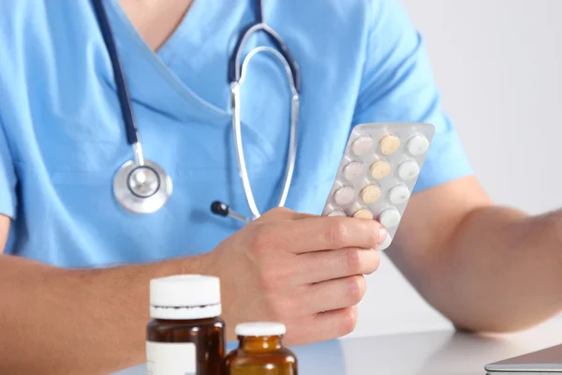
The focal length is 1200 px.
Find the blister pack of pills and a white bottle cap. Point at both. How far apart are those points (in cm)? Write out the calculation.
Blister pack of pills: at (379, 172), depth: about 78.1 cm
White bottle cap: at (184, 297), depth: about 64.4 cm
Gap across the image: about 13.4 cm
Depth gap = 78.1 - 64.4 = 13.7 cm
Distance = sqrt(gap across the image^2 + depth gap^2) = sqrt(13.4^2 + 13.7^2) = 19.2 cm
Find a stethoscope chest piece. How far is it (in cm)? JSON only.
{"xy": [141, 187], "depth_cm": 104.4}
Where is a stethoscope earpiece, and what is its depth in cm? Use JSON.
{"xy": [227, 212], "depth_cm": 106.1}
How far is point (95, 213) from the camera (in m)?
1.046
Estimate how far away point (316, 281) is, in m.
0.819
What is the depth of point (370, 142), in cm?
76.8
